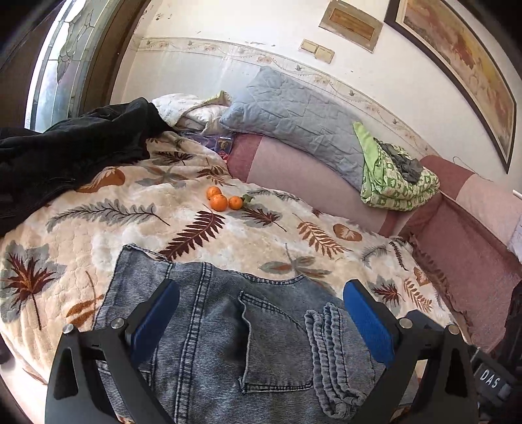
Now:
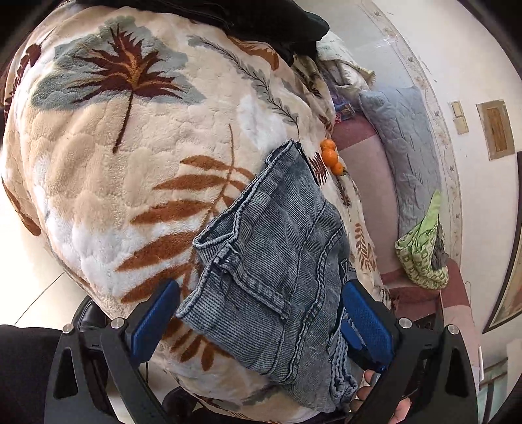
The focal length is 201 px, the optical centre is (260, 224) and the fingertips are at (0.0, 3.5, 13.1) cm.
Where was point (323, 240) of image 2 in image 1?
[189, 299]
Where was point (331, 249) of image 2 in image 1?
[205, 300]
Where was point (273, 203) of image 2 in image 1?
[114, 307]
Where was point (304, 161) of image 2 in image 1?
[138, 254]
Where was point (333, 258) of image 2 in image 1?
[217, 304]
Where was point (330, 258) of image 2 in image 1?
[214, 306]
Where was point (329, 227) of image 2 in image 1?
[189, 285]
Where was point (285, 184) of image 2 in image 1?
[123, 287]
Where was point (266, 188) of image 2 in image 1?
[109, 301]
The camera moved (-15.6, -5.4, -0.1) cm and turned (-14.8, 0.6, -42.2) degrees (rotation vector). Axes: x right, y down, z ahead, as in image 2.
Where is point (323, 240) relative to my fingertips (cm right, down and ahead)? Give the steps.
Same point in image 1: (189, 299)
Lens distortion: too large to triangulate
Depth ≈ 19.2 cm
Right of the camera ≈ 6.3 cm
Down from the camera ≈ 1.6 cm
From the fingertips = (right, down, depth) − fingertips = (6.3, 1.6, 19.2) − (0.0, 3.5, 13.1) = (6.3, -1.9, 6.1) cm
Between the fingers? no
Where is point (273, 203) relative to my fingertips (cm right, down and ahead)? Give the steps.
Same point in image 1: (114, 307)
Lens distortion: too large to triangulate
Depth ≈ 14.5 cm
Right of the camera = (x − centre x) × depth ÷ focal length = (273 − 260) × 14.5 ÷ 201 = 0.9 cm
Down from the camera = (y − centre y) × depth ÷ focal length = (203 − 224) × 14.5 ÷ 201 = -1.5 cm
From the fingertips = (right, down, depth) − fingertips = (0.9, -1.5, 14.5) − (0.0, 3.5, 13.1) = (0.9, -5.0, 1.4) cm
Between the fingers? no
